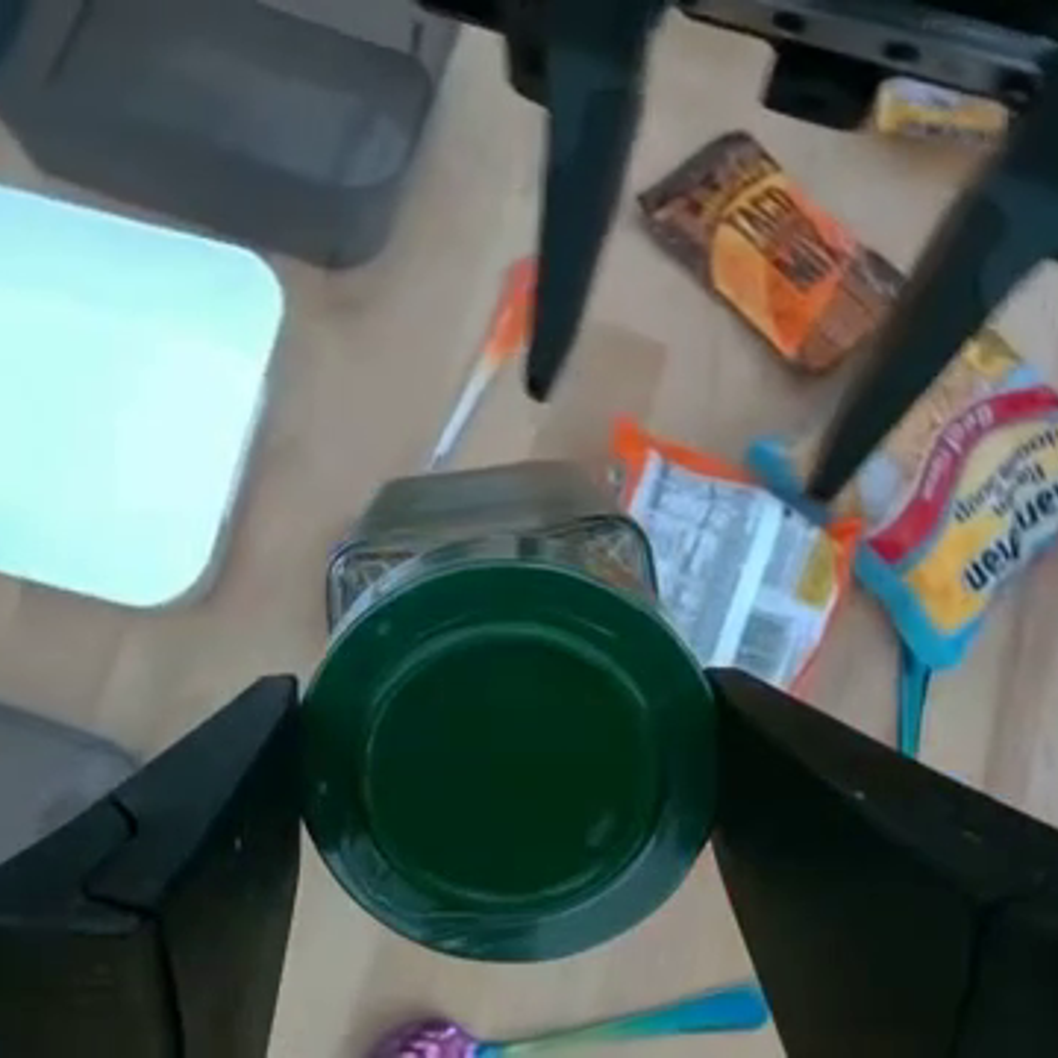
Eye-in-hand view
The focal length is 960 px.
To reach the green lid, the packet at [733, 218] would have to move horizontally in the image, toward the left.
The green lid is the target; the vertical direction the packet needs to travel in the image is down.
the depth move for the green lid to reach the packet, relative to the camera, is farther
